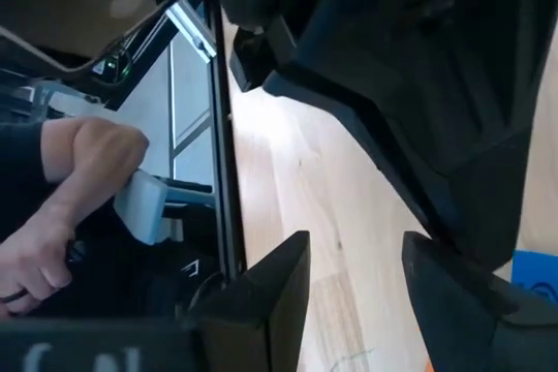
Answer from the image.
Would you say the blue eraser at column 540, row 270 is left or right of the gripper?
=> Right
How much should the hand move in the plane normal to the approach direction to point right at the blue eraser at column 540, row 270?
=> Right 0.074 m, down 0.023 m
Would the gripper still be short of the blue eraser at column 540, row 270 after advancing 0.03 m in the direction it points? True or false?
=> False
